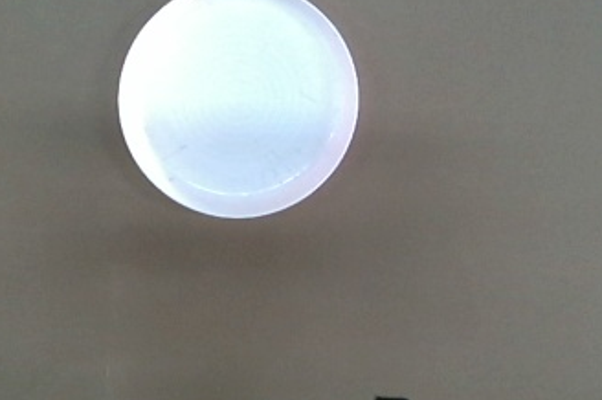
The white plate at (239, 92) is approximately 7.3 inches in width.
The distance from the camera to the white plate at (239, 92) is 22.1 inches.
